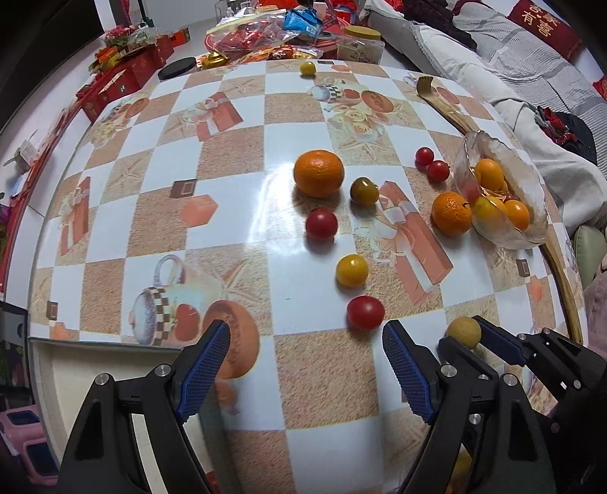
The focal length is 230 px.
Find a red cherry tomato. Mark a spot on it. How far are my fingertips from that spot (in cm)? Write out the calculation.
Where the fingertips would meet: at (305, 320), depth ~ 13.1 cm
Red cherry tomato: at (365, 311), depth ~ 13.5 cm
Ahead = object depth - fingertip depth = 13.5 - 13.1 = 0.4 cm
Right of the fingertips ~ 3.6 cm
Down from the fingertips ~ -0.4 cm
Distance = sqrt(ahead**2 + right**2 + down**2) = sqrt(0.4**2 + 3.6**2 + (-0.4)**2) = 3.6 cm
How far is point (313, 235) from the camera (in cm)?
15.7
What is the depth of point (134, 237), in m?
0.164
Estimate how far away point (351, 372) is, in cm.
13.9
